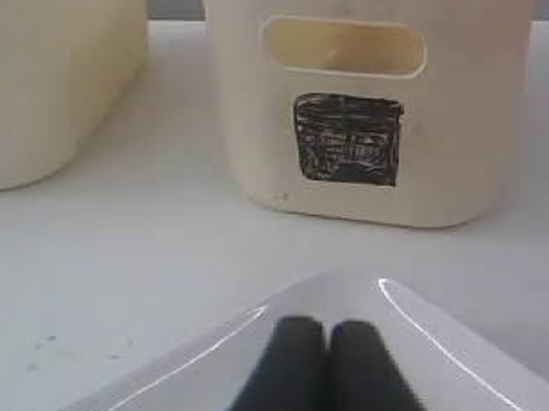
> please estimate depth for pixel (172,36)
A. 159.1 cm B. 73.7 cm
B
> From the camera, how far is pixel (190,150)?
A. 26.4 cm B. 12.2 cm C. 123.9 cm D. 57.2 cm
D
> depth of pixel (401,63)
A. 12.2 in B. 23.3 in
B
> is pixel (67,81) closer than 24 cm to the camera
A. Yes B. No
B
